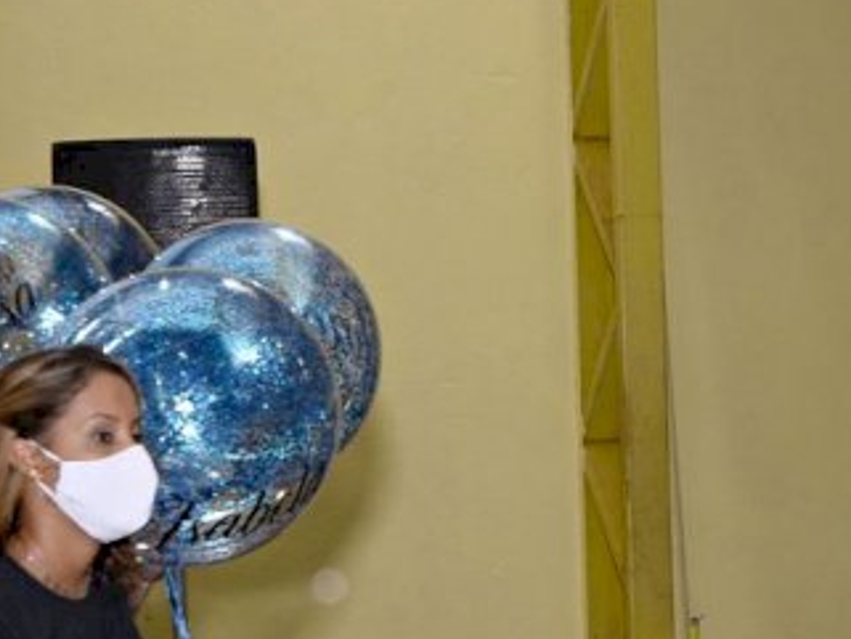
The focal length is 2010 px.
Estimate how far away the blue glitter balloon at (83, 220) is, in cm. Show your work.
Edge pixels: (32, 187), (137, 274)
True size ≈ 21.6 cm
Size in pixels = √((137 − 32)² + (274 − 187)²) = 136 px
Distance = focal length × true size / size in pixels = 2010 × 21.6 / 136 = 319.2 cm
